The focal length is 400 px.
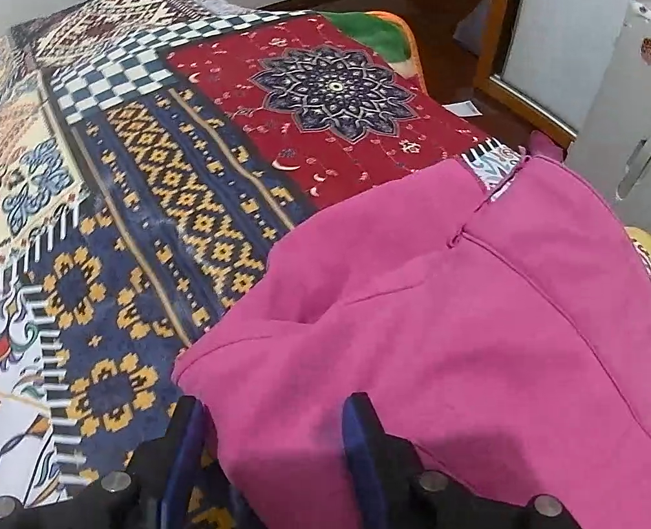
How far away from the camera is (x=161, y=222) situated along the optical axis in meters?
0.18

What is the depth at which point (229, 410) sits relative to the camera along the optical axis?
0.388 ft

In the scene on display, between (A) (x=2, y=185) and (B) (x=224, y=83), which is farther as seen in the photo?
(B) (x=224, y=83)

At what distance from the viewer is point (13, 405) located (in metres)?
0.13

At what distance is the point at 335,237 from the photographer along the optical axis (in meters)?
0.17

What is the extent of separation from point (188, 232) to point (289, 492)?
12.8 centimetres

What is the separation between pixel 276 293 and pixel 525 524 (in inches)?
4.56

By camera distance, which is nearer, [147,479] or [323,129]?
[147,479]

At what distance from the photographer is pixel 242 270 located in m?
0.18

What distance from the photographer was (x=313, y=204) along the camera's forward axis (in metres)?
0.20

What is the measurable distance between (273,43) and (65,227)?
228 mm

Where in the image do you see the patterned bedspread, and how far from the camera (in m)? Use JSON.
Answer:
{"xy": [154, 252], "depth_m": 0.178}

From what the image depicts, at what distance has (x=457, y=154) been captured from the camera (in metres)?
0.25

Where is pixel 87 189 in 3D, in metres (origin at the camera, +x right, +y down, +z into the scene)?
(-0.127, -0.044, 0.186)

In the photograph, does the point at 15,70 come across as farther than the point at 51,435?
Yes

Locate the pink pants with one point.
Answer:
(464, 330)

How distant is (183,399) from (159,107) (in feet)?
0.66

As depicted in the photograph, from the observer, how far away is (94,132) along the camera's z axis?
0.680 feet

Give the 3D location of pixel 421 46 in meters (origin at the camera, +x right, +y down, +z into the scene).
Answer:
(0.425, -0.914, 1.460)
